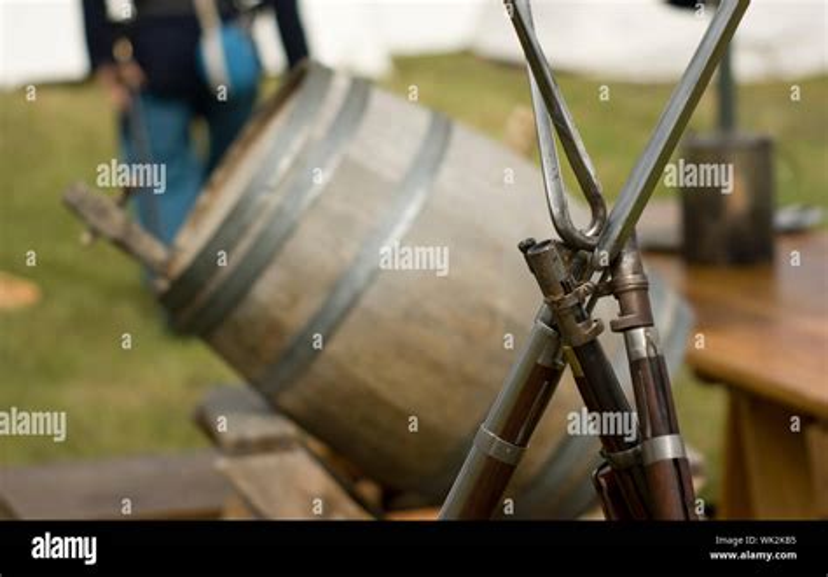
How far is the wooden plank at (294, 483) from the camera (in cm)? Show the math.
Edge pixels: (215, 460), (372, 517)
True span ≈ 28.5 cm
Apparent span = √((372 - 215)² + (517 - 460)²) = 167 px
Focal length ≈ 1750 px
Depth = focal length · true span / apparent span = 1750 · 28.5 / 167 = 298.7 cm
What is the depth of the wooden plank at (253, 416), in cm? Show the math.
Edge pixels: (208, 388), (281, 450)
True span ≈ 17.1 cm
Apparent span = √((281 - 208)² + (450 - 388)²) = 96 px
Depth = focal length · true span / apparent span = 1750 · 17.1 / 96 = 311.7 cm
